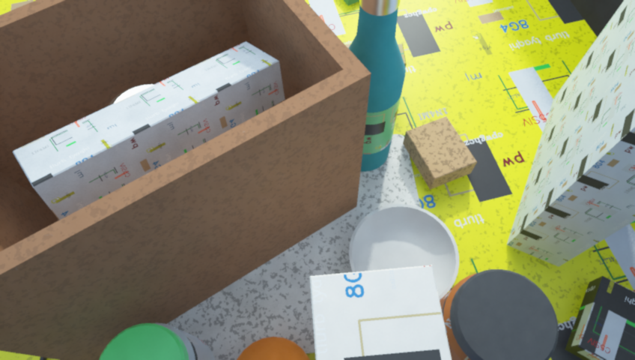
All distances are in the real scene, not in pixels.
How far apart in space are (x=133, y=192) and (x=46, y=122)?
215mm

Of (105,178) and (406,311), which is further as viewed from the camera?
(105,178)

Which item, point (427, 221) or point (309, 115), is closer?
point (309, 115)

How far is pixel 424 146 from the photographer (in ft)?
1.58

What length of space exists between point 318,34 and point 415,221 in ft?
0.78

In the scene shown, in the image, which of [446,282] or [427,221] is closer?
[446,282]

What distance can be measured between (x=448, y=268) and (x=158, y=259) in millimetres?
272

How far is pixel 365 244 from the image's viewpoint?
17.88 inches

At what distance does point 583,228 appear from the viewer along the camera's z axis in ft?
1.22

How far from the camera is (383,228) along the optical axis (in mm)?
463

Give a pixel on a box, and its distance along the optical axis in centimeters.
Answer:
(439,152), 47.9 centimeters

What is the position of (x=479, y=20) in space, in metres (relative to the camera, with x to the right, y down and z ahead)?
(0.224, -0.220, 0.604)

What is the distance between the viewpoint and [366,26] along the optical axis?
13.09 inches

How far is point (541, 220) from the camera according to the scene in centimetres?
39.2

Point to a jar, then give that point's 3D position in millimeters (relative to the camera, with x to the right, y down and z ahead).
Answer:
[499, 318], at (117, 89, 281)

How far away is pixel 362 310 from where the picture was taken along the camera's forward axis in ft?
0.78

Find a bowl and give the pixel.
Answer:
[405,244]

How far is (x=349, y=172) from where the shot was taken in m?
0.40

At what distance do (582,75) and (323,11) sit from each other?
344 mm

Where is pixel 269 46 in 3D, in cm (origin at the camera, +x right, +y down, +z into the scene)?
(-4.6, -12.6, 41.5)
